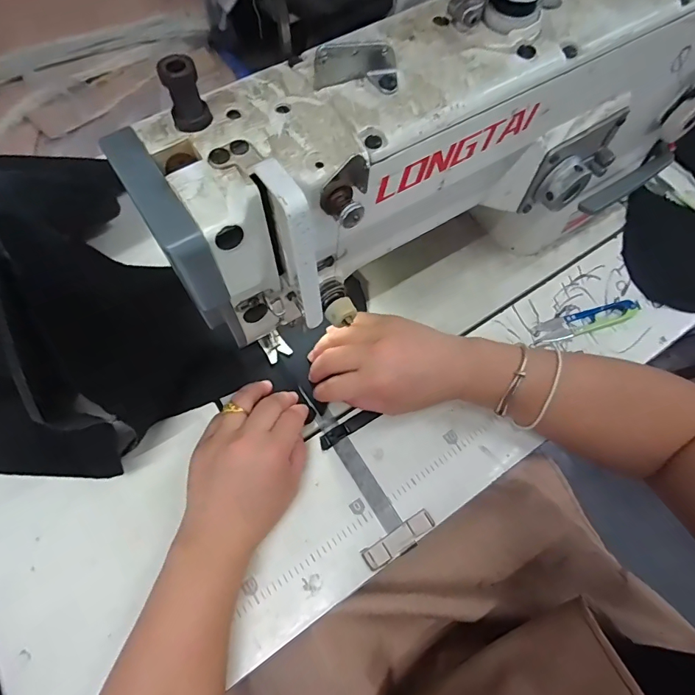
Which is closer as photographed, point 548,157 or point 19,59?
point 548,157

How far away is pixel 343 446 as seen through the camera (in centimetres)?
37.5

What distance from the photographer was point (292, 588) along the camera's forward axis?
0.332m

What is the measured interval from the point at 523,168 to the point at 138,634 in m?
0.397

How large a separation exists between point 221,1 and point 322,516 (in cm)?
142.8

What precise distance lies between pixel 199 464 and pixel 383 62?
27.6 cm

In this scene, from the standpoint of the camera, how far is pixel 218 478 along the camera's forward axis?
1.000 ft

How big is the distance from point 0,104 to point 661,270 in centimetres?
166.7

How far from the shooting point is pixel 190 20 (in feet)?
4.071

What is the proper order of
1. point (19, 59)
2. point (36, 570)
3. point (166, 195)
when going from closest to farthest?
point (166, 195)
point (36, 570)
point (19, 59)

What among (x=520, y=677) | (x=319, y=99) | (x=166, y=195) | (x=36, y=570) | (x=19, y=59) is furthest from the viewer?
(x=19, y=59)

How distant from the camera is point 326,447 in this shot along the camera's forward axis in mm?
374

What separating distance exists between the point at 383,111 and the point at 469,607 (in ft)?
1.350

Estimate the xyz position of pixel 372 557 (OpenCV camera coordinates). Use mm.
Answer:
(19, 163, 341)

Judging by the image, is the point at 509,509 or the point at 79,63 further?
the point at 79,63

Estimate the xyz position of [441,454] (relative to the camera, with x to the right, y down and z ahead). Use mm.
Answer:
(81, 92, 377)

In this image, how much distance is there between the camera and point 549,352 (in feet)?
1.158

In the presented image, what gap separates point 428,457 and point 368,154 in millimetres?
256

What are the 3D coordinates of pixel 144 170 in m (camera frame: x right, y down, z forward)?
(-0.090, -0.079, 0.195)

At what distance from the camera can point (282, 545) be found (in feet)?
1.131

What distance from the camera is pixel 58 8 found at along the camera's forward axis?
1.222m

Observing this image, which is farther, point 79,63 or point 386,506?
point 79,63

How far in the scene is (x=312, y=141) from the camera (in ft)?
0.677
